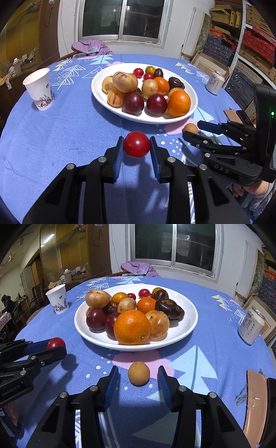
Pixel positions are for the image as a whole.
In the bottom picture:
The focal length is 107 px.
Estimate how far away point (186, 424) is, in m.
0.043
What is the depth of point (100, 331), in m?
0.184
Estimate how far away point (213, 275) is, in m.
0.882
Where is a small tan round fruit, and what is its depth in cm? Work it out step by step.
Position in the image: (139, 373)
Opposite edges: (127, 373), (150, 373)
Apparent size = 150 − 127 = 23 px
Actual size ≈ 2.6 cm
Distance = focal length × actual size / apparent size = 107 × 2.6 / 23 = 12.1 cm
